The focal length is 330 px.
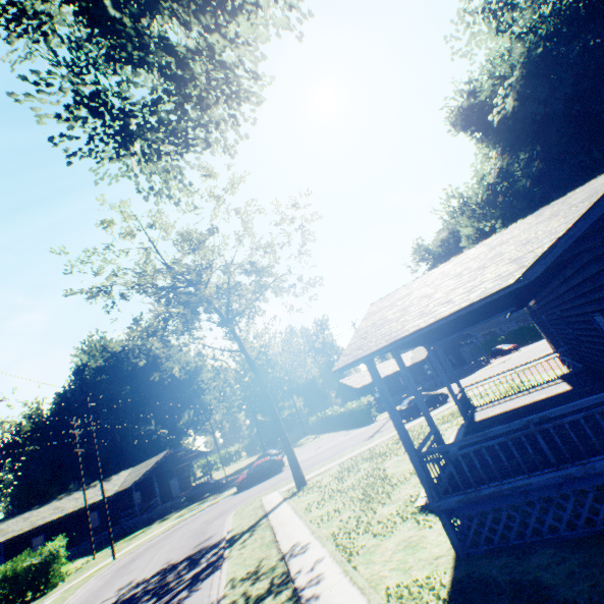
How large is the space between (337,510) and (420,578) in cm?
681

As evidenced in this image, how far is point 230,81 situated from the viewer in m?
19.2

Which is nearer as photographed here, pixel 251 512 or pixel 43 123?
pixel 43 123

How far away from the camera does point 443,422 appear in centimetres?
2089

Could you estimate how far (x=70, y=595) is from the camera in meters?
18.7

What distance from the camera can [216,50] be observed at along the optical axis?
11920 mm

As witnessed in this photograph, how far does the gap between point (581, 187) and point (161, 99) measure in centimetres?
1777

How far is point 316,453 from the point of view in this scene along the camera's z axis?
109ft

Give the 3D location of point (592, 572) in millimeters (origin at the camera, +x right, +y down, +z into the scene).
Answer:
(4468, 4164, 5068)

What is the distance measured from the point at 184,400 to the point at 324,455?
1848 inches

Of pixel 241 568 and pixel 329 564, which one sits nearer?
pixel 329 564

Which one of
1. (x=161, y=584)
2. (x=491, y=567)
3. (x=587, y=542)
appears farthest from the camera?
(x=161, y=584)

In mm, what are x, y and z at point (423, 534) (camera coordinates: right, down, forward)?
(3105, 5936, 8466)

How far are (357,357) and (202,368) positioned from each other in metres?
67.8

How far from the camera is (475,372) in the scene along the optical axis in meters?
43.9

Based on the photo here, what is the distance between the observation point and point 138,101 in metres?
17.7

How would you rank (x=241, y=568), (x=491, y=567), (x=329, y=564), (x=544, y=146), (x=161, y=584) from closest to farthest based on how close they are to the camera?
(x=491, y=567)
(x=329, y=564)
(x=241, y=568)
(x=161, y=584)
(x=544, y=146)

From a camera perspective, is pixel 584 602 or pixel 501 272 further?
pixel 501 272

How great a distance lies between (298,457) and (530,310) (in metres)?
27.2

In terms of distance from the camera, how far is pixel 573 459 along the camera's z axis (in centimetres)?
648

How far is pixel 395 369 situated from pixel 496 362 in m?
14.2

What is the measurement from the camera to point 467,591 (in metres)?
5.78

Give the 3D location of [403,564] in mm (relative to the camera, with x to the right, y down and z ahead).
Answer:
(2312, 5951, 7524)
